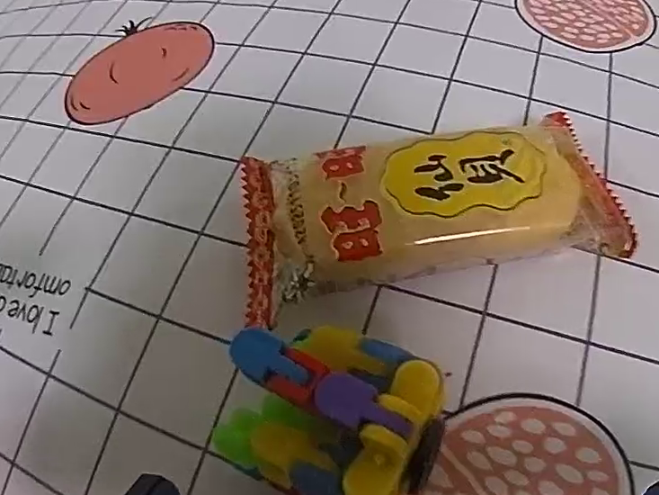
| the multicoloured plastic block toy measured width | 4 cm. |
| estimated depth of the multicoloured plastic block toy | 11 cm. |
